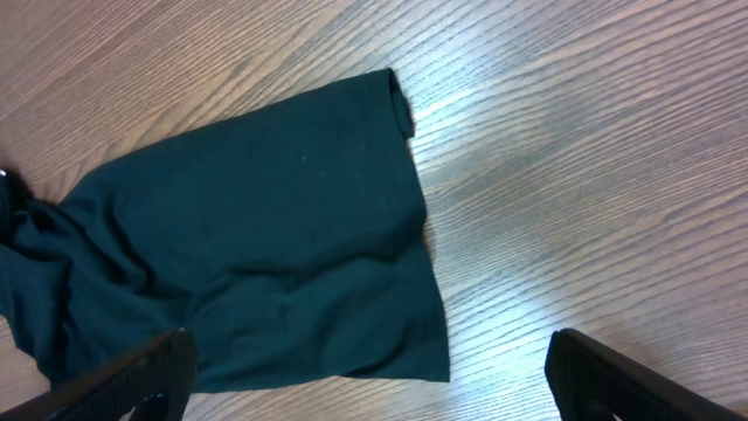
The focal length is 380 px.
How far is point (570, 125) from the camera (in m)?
0.32
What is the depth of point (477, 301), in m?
0.36
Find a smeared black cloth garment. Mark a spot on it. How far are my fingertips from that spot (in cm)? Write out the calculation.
Where the fingertips would meet: pixel (369, 348), depth ~ 9.5 cm
Smeared black cloth garment: pixel (237, 234), depth ~ 40.1 cm
Forward = object depth - fingertip depth = 40.1 - 9.5 = 30.6 cm
Right of the fingertips ~ -14.0 cm
Down from the fingertips ~ -0.8 cm
Total distance = sqrt(forward**2 + right**2 + down**2) = sqrt(30.6**2 + (-14.0)**2 + (-0.8)**2) = 33.7 cm
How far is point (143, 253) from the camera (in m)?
0.43
